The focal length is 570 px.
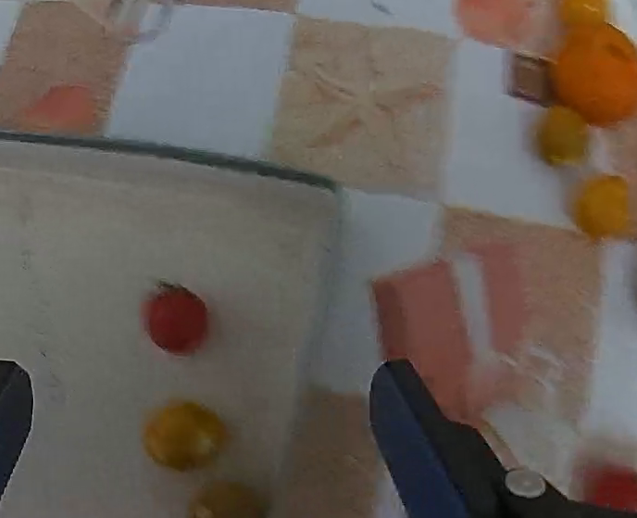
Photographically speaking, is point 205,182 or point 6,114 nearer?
point 205,182

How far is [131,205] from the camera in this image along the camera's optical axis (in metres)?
0.191

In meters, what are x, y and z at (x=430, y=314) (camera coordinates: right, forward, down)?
(0.037, 0.184, 0.018)

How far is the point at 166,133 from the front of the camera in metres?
0.200

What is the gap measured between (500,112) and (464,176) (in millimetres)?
29

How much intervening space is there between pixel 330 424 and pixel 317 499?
0.025 metres

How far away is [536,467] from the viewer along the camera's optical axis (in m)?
0.174

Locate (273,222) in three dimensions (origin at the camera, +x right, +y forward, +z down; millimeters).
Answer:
(-15, 189, -12)

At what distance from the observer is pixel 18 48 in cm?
21.1

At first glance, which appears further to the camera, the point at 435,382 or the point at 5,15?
the point at 5,15

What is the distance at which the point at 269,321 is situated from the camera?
0.183 meters

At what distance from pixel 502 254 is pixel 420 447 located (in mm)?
110

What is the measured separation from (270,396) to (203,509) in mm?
42

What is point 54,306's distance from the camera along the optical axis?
7.28 inches

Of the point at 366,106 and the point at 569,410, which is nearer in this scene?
the point at 569,410

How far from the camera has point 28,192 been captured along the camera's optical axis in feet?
0.632

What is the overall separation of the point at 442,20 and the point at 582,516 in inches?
7.08

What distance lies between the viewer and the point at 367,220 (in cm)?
19.1

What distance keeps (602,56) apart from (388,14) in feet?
0.273

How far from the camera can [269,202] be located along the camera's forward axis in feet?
0.607

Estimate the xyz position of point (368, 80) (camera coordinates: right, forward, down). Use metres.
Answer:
(0.019, 0.200, -0.064)
